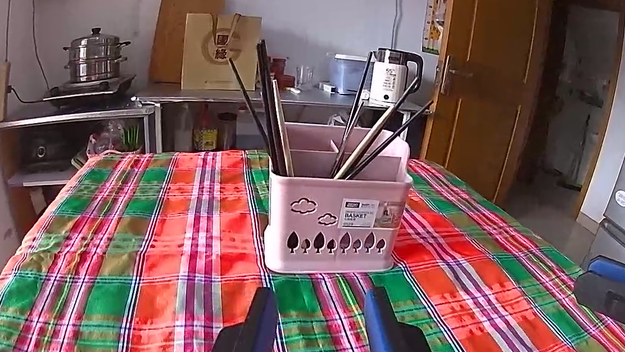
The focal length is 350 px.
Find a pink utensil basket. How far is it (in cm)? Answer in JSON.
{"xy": [326, 226], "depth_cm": 35.4}
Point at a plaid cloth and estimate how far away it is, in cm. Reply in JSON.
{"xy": [129, 276], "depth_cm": 31.4}
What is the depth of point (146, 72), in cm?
140.1
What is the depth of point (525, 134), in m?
1.776
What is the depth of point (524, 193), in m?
2.821
